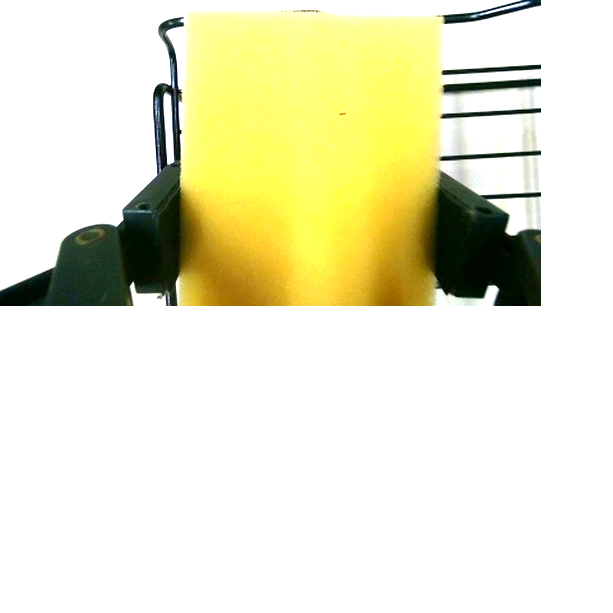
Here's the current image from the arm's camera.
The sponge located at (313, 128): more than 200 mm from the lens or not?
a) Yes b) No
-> b
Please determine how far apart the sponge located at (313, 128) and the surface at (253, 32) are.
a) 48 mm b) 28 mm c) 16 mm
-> b
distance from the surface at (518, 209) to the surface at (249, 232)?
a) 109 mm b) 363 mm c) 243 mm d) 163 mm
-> d
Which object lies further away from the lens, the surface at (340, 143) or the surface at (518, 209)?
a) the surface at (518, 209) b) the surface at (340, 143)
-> a
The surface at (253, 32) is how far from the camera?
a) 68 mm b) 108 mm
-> a
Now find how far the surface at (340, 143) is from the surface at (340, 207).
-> 16 mm.
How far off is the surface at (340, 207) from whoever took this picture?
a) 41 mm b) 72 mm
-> b
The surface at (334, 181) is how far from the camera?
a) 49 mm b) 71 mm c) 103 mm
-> b
